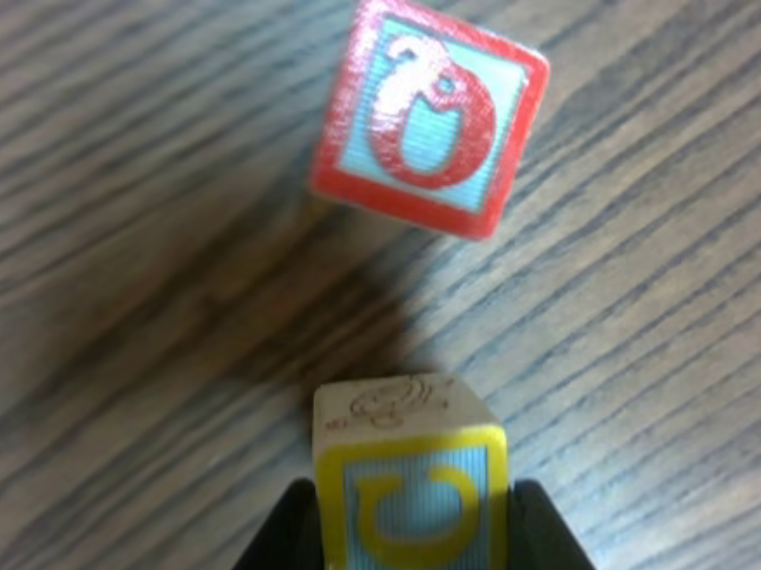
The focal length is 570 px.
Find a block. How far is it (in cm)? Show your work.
Position in the image: (441, 85)
Opposite edges: (335, 89), (522, 147)
Apparent size = √((522 - 335)² + (147 - 89)²) = 196 px
Physical size ≈ 2.9 cm
Distance = focal length × physical size / apparent size = 570 × 2.9 / 196 = 8.4 cm
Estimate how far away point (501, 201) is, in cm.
8.7
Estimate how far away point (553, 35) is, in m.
0.11
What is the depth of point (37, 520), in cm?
12.0
